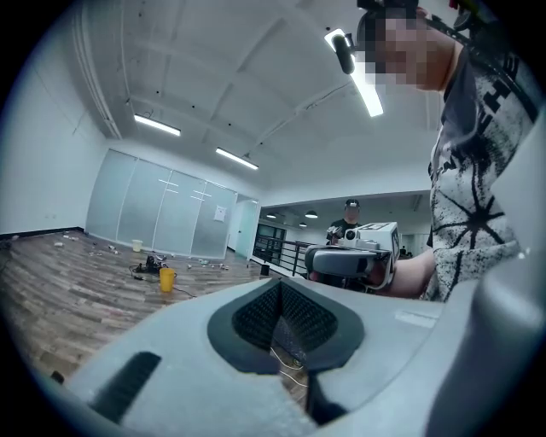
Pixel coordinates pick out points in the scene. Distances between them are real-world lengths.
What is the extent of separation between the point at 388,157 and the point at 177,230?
5.893 m

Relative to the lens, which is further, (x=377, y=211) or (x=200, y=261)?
(x=377, y=211)

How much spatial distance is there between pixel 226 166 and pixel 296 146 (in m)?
2.591

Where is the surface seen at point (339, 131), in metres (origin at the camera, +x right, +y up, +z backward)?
(1.640, 2.191, -2.751)

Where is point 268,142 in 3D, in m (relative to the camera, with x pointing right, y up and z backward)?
(-0.239, 2.286, -3.593)

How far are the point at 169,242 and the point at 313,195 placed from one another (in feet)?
14.738

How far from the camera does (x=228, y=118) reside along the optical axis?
286.7 cm

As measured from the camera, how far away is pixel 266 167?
15.928ft

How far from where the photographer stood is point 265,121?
2.954 m

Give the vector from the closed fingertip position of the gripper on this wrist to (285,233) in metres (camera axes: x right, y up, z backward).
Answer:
(0.465, -0.797, -6.399)

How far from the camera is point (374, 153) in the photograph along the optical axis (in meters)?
2.424

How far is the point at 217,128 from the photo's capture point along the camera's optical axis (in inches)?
119.97

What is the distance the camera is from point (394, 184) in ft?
6.641

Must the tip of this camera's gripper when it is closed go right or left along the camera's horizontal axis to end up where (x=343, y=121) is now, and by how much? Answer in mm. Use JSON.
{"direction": "right", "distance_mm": 1588}

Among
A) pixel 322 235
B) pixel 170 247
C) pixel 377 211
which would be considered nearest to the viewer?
pixel 170 247

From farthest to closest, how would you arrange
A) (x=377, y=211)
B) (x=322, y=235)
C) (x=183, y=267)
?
(x=322, y=235)
(x=377, y=211)
(x=183, y=267)

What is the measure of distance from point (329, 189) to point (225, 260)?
3.960 metres

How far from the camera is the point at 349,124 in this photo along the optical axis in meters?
2.450

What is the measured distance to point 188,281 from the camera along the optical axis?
1.997 metres

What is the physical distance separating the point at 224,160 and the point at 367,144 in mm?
4528

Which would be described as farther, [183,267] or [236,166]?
[236,166]

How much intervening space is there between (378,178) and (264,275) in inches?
146.13

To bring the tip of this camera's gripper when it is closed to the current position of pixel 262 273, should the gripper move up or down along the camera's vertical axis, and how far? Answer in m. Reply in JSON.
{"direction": "down", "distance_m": 1.551}

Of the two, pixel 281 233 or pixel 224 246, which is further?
pixel 281 233

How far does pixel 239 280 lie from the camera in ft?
8.865

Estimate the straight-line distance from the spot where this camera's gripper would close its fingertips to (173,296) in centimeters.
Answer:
221.9

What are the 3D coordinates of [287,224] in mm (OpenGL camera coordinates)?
(577, -352, -6226)
